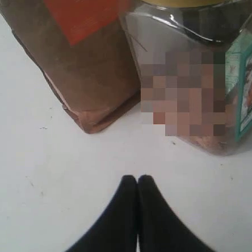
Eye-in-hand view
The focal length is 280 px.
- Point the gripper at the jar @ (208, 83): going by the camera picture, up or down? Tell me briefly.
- In the picture, up.
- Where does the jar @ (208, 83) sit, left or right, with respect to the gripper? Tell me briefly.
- Right for the jar @ (208, 83).
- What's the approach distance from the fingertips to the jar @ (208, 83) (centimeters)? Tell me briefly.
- 7.4 centimeters ahead.
